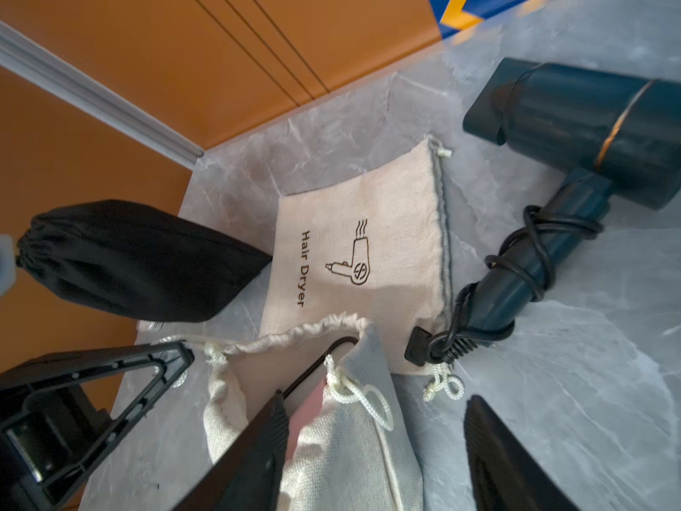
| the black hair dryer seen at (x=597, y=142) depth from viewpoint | 18.4 cm |
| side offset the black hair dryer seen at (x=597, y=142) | right: 14.0 cm |
